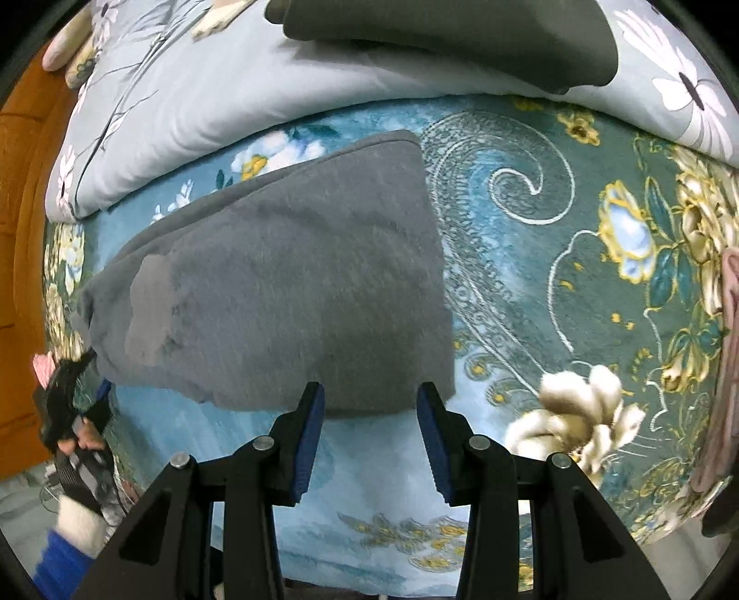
i need the depth for the surface at (160,414)
Answer:
0.288 m
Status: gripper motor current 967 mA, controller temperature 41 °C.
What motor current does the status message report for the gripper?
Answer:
967 mA
Next: the surface at (473,202) or the surface at (330,489), which is closer to the camera?
Answer:
the surface at (473,202)
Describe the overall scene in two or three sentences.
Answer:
A dark grey piece of cloth lies on a blue and green bedspread with flower and swirl patterns. Pale bedding with a daisy print runs along the top, with another dark cloth item resting on it. Black gripper fingers reach in from the bottom, and a hand with a device is at the left.
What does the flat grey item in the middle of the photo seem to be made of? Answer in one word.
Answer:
Fabric
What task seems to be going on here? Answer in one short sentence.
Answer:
Someone seems to be folding clothes on a bed.
